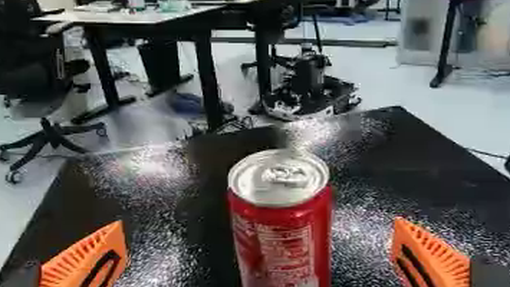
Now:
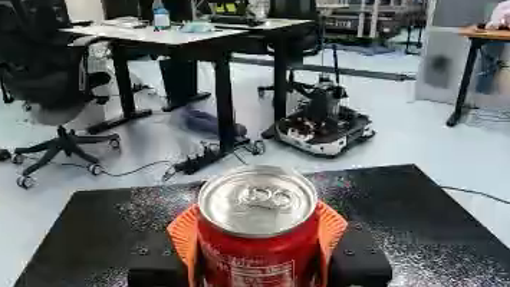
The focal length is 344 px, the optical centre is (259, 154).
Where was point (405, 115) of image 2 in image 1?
[389, 80]
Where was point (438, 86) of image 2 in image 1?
[420, 49]
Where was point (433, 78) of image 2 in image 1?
[414, 41]
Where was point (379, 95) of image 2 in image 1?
[363, 61]
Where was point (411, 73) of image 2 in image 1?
[392, 39]
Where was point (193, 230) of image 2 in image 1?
moved
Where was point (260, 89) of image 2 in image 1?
[243, 66]
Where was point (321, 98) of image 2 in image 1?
[304, 69]
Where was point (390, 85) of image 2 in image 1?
[372, 52]
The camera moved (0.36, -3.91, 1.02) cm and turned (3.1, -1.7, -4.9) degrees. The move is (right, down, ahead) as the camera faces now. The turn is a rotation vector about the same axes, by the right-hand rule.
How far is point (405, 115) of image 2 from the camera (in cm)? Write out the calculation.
Same point in image 1: (389, 80)
Lens distortion: small
With the camera's turn undone = (389, 80) rotated by (-3.1, 1.7, 4.9) degrees = (405, 110)
Disparity in y = 110 - 115 = -5 px, too small to triangulate
Estimated depth: about 304.6 cm
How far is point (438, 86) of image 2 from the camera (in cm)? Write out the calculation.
Same point in image 1: (420, 49)
Lens distortion: small
With the camera's turn undone = (420, 49) rotated by (-3.1, 1.7, 4.9) degrees = (438, 82)
Disparity in y = 82 - 86 = -4 px, too small to triangulate
Estimated depth: about 329.5 cm
